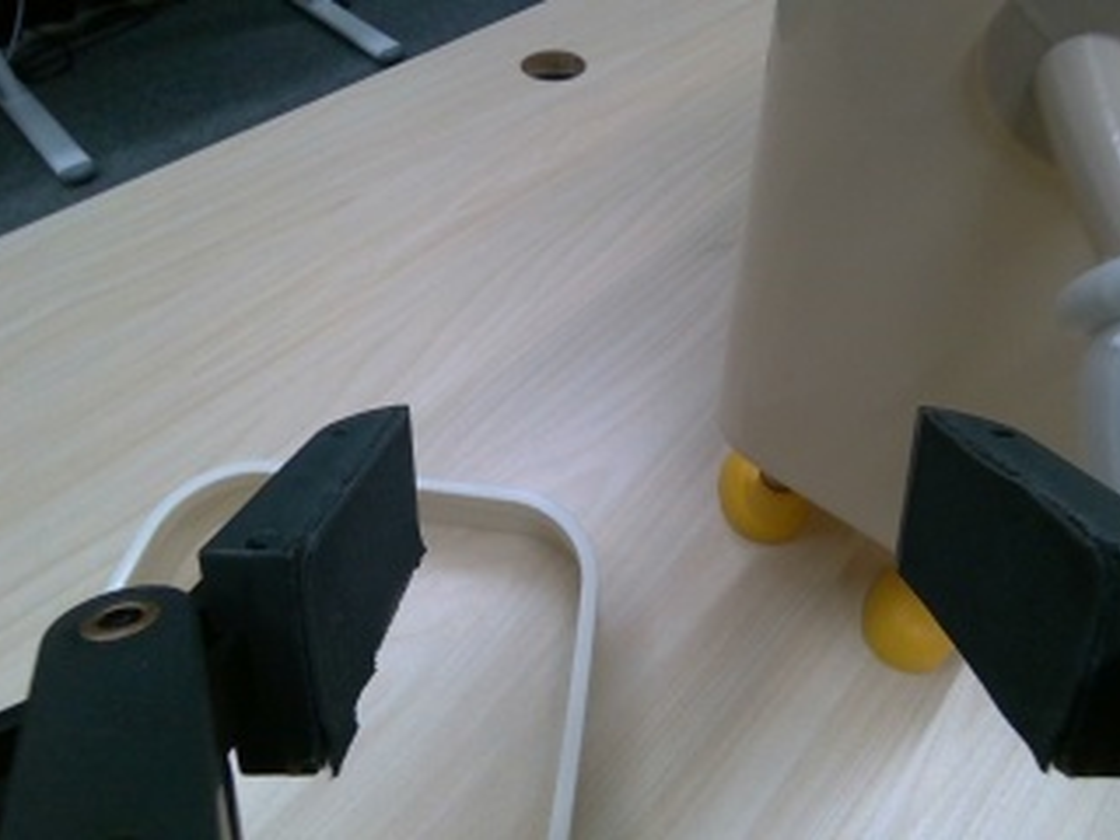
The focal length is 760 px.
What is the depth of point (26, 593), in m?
0.296
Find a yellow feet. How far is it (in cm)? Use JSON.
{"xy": [764, 512], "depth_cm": 30.8}
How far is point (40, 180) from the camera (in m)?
1.493
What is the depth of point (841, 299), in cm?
18.4
